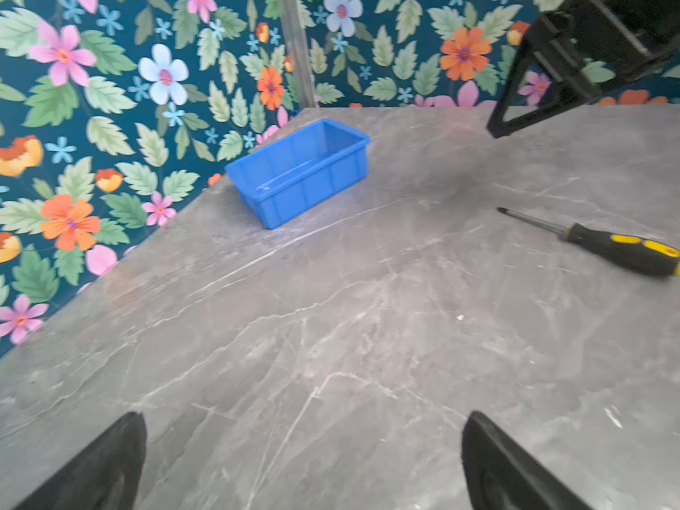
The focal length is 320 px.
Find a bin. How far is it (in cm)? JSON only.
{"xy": [312, 194], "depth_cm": 47.9}
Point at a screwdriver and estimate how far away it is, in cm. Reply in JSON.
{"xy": [626, 253], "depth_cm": 29.3}
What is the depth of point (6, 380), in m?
0.38
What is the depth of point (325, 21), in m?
0.70
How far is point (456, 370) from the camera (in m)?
0.27
